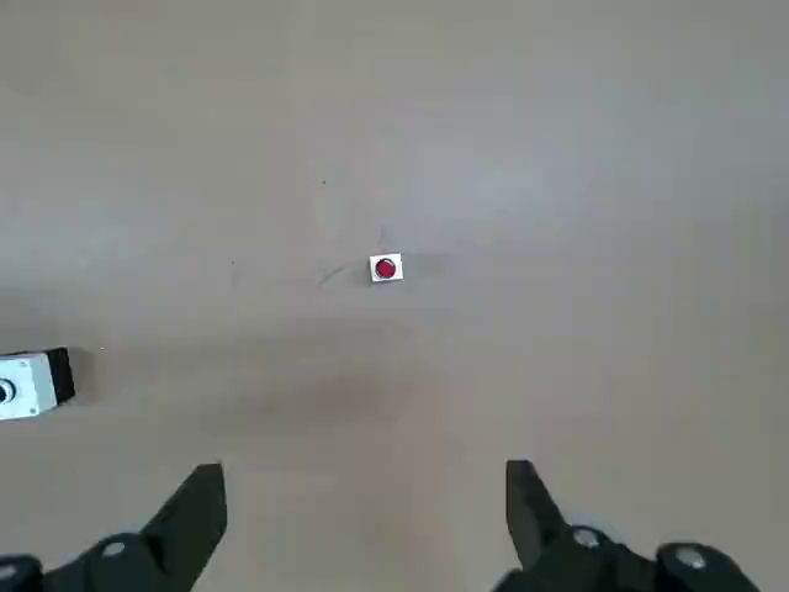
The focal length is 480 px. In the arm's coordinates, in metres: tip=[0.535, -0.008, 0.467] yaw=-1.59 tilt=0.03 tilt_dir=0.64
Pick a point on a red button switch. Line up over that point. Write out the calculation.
Red button switch: pixel (385, 268)
Spot straight below the gripper: (398, 308)
Gap right in the image ≈ -0.014 m
Gap up in the image ≈ 0.054 m
Image right, in the arm's axes = (cos(yaw), sin(yaw)) = (cos(-1.59), sin(-1.59)) = (-0.019, -1.000)
Image up, in the arm's axes = (-sin(yaw), cos(yaw)) = (1.000, -0.019)
Move = gap right × image right + gap up × image up = -0.014 × (-0.019, -1.000) + 0.054 × (1.000, -0.019) = (0.054, 0.013) m
New position = tip + move = (0.535, -0.008) + (0.054, 0.013) = (0.589, 0.005) m
Length of the move = √(0.054² + 0.013²) = 0.056 m
Already lined up (within 0.02 m)? 0.056 ≥ 0.02, so no
